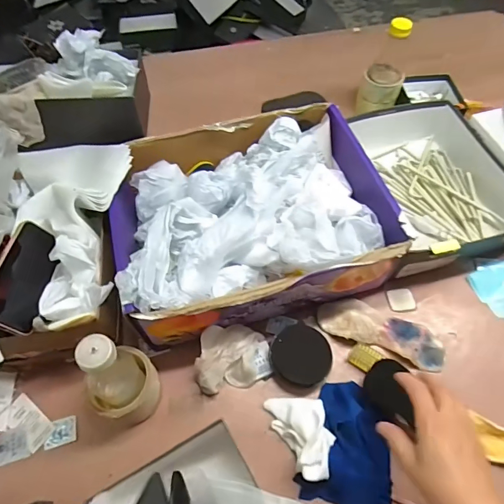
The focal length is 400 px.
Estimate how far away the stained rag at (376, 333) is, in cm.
62.0
